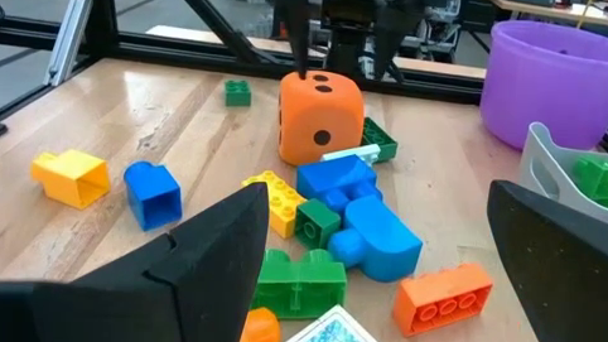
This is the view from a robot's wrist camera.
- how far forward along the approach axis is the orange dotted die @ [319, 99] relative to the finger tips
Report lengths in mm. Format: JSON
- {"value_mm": 278}
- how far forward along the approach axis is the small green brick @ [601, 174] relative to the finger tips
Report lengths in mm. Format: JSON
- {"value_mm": 230}
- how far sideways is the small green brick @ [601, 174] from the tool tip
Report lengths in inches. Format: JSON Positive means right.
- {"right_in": 9}
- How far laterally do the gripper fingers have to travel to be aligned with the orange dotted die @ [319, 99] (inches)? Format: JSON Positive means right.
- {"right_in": -1}
